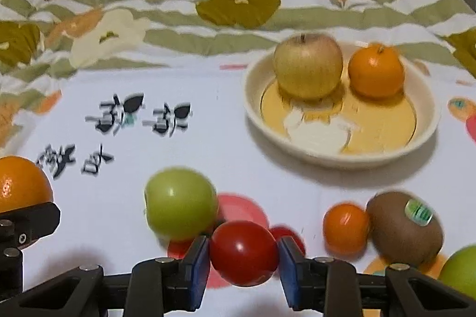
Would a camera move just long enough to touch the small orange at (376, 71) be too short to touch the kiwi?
no

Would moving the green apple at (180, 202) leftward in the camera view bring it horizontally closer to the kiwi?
no

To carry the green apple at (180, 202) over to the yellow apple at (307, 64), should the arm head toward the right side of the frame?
yes

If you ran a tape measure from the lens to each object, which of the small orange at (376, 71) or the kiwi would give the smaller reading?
the kiwi

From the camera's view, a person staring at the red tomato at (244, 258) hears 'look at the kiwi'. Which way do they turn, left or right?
right

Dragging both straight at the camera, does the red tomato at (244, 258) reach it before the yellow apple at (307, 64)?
yes

